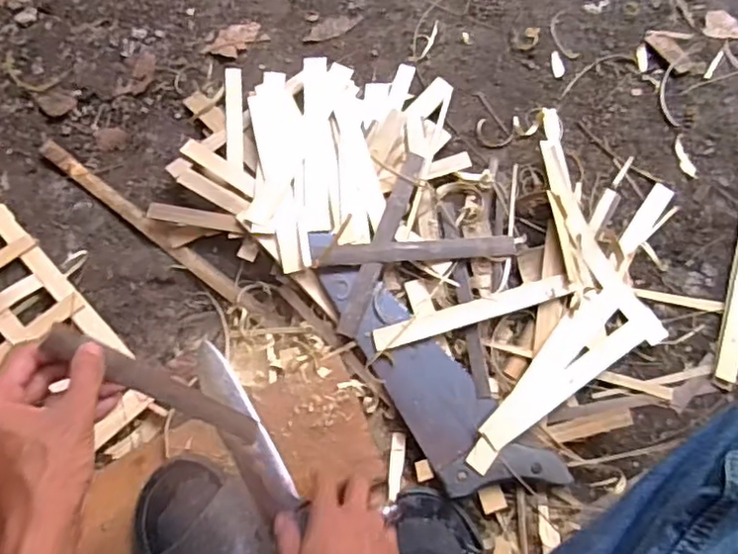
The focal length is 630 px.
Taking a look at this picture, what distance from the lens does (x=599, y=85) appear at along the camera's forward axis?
2.574 feet

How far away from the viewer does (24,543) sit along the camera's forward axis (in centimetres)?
36.3

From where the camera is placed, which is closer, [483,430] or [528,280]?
[483,430]

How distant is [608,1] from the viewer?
2.666 feet

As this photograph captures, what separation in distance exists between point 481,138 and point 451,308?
221 millimetres

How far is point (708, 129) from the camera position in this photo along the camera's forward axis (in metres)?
0.76

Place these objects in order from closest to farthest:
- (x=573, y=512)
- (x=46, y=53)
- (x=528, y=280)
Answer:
(x=573, y=512), (x=528, y=280), (x=46, y=53)

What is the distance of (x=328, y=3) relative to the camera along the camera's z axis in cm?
81.6

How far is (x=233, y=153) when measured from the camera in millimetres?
739

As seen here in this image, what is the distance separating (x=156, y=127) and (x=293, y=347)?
0.33m

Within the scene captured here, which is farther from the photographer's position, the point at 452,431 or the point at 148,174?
the point at 148,174

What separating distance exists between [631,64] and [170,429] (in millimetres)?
712

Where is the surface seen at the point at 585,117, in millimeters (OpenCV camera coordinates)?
(273, -202, 770)

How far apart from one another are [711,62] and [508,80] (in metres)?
0.26

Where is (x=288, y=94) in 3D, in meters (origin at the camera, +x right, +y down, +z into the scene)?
(-0.098, -0.223, 0.748)

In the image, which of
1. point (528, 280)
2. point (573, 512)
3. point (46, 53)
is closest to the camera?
point (573, 512)

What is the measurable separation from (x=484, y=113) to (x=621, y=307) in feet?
0.93

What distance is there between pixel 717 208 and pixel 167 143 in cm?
67.1

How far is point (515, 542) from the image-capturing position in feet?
2.08

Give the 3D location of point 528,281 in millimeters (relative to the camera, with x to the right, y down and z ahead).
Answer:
(180, 3, 705)

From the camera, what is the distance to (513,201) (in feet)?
2.33

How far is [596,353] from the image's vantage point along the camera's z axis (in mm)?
660

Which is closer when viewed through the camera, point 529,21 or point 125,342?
point 125,342
